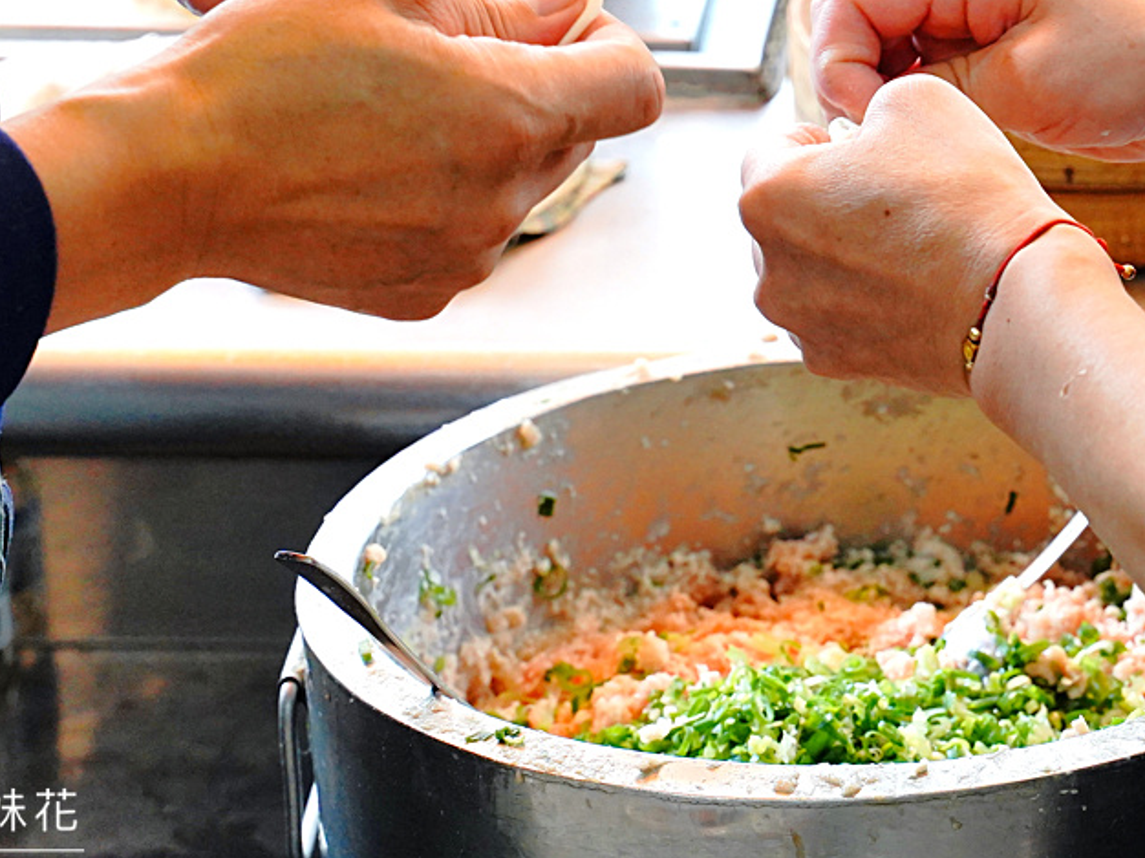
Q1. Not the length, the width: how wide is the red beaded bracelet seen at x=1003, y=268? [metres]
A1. 0.06 metres

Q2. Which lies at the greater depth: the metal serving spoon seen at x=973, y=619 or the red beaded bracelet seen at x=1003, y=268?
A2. the metal serving spoon

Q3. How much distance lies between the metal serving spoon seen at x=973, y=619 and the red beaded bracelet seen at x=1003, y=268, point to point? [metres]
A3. 0.27 metres

